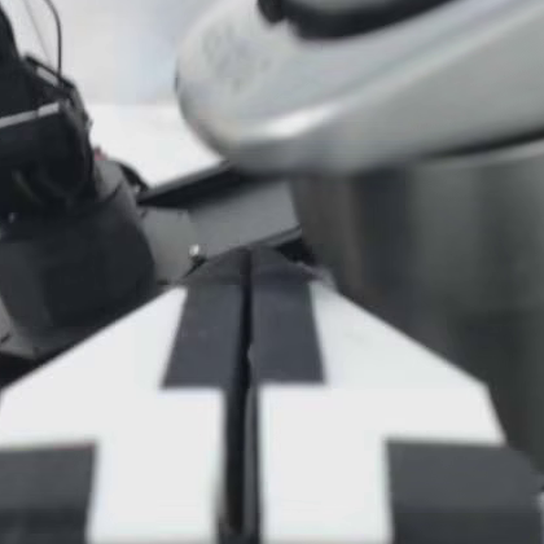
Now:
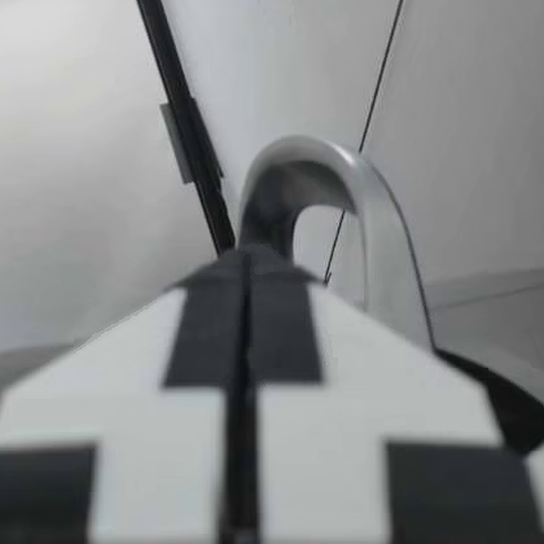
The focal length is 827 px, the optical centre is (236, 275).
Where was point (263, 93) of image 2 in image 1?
out of view
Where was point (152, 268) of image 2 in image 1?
out of view
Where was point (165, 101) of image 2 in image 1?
out of view
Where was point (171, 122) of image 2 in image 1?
out of view
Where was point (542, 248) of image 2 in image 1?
out of view
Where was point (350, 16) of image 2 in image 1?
out of view
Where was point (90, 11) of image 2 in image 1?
out of view
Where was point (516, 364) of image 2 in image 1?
out of view
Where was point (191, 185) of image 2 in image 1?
out of view
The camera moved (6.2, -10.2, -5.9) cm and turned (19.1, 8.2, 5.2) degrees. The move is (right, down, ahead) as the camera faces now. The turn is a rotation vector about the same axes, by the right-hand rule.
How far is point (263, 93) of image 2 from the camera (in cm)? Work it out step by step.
Same point in image 1: out of view, so can't triangulate
Depth by eye ≈ 63.5 cm
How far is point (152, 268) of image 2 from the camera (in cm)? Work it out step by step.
Same point in image 1: out of view, so can't triangulate
Depth by eye ≈ 85.8 cm
